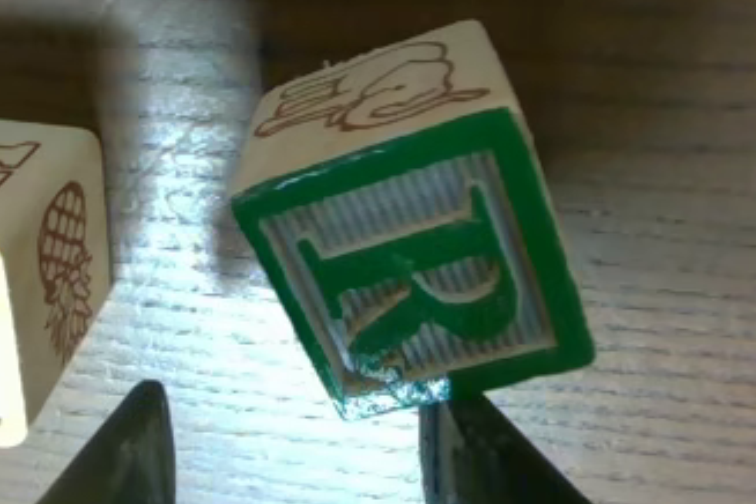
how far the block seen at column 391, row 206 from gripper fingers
Approx. 4.2 cm
